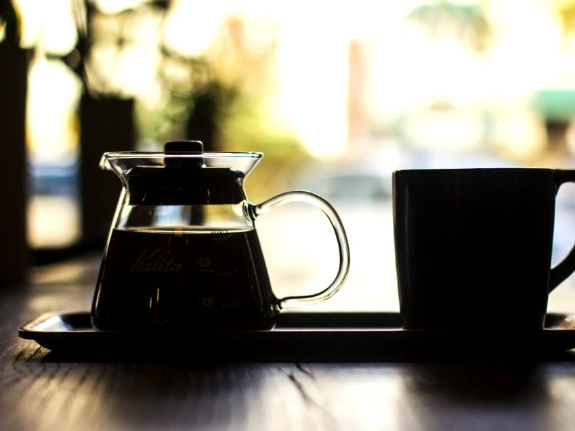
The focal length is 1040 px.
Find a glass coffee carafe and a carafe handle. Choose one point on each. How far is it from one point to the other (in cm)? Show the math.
Glass coffee carafe: at (193, 245), depth ≈ 56.2 cm
Carafe handle: at (337, 232), depth ≈ 57.6 cm
Gap in the image plane ≈ 7.8 cm
Depth gap = 57.6 - 56.2 = 1.4 cm
Total distance = sqrt(gap in the image plane^2 + depth gap^2) = sqrt(7.8^2 + 1.4^2) = 7.9 cm
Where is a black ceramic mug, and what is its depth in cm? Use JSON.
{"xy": [484, 244], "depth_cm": 56.6}
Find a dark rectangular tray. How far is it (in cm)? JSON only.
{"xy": [307, 340], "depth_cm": 56.7}
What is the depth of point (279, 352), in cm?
56.5
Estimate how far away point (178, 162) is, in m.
0.571
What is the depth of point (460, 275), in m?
0.566
